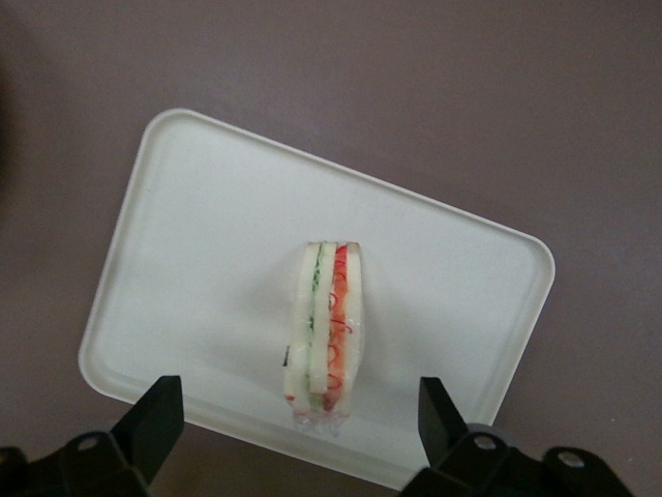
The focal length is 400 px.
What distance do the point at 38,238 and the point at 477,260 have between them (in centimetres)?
39.7

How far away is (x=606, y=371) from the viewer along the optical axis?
0.377 meters

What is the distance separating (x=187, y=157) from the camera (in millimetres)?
351

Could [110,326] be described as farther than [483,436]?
Yes

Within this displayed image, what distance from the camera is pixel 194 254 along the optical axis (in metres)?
0.361

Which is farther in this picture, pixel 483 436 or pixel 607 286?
pixel 607 286

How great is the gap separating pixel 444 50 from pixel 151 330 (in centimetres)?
36.1

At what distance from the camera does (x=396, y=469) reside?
1.267 feet

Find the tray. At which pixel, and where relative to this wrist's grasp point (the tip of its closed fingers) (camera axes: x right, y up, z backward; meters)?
(207, 260), offset (-0.102, 0.047, -0.198)

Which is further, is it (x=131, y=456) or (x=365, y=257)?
(x=365, y=257)

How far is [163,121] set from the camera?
0.345 metres

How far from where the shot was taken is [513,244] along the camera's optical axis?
36.2cm

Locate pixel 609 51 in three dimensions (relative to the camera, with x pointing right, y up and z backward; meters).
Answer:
(0.238, 0.175, -0.345)

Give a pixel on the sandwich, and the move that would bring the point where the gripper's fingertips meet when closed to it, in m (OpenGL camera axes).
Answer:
(326,328), offset (0.006, -0.006, -0.151)

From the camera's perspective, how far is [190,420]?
0.375 metres

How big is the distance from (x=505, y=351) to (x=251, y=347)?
236 mm

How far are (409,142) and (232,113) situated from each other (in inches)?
6.16

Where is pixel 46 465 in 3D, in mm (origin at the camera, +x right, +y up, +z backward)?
(-74, -54, -103)

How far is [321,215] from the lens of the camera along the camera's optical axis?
35.8cm
